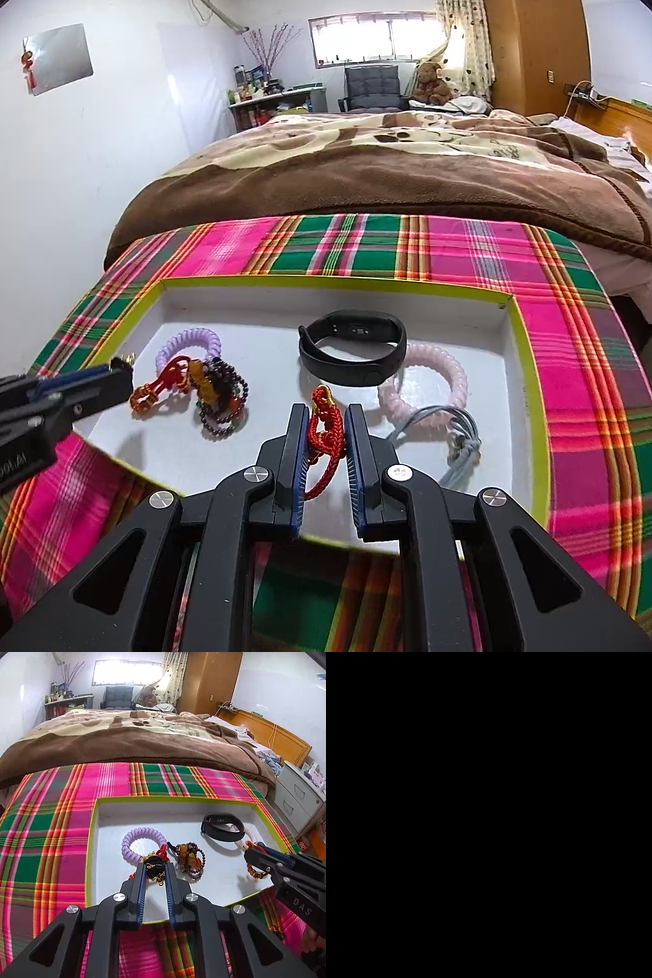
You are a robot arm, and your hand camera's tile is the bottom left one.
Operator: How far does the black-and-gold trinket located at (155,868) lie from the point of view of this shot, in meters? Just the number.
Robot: 0.119
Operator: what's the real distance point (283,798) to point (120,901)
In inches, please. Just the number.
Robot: 45.4
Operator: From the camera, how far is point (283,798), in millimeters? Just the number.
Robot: 821
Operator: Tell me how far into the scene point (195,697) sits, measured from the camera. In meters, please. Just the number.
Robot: 1.689
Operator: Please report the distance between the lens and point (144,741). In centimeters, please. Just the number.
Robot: 63.7
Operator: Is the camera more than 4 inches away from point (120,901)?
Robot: no
